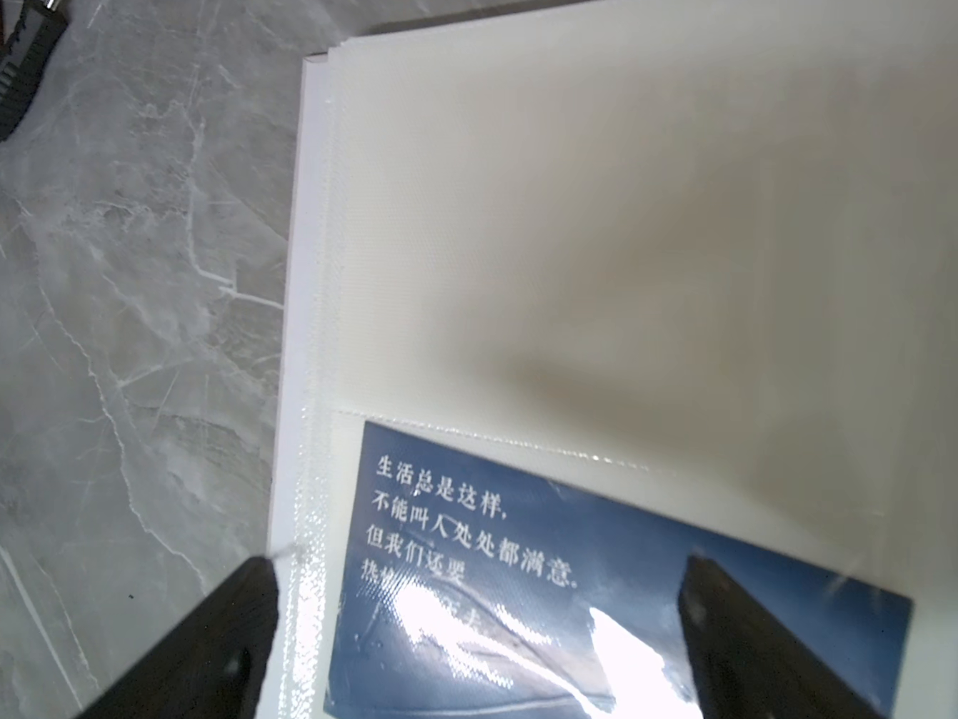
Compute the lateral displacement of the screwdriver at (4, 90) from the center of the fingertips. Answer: left: 23.1 centimeters
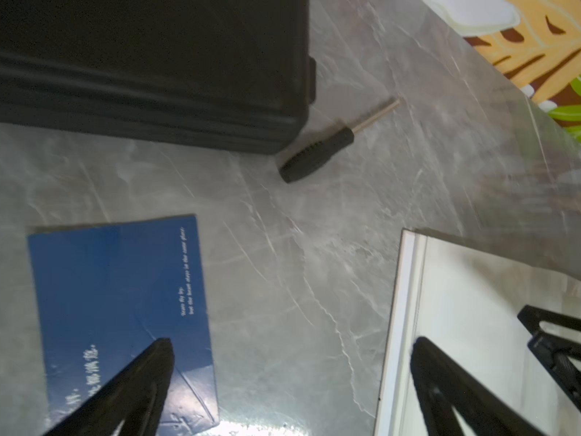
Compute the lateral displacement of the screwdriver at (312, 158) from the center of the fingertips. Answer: right: 1.8 centimeters
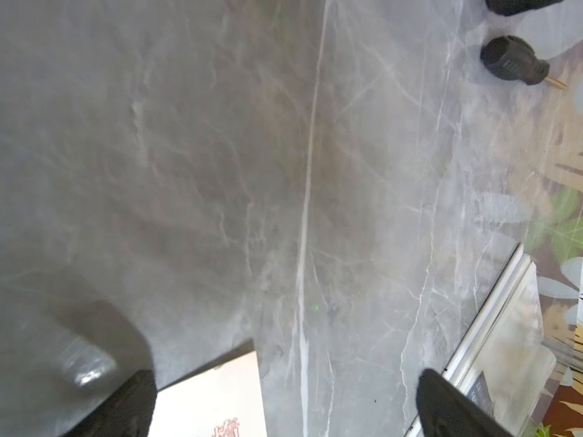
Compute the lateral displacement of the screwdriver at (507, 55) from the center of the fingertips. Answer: right: 13.4 centimeters
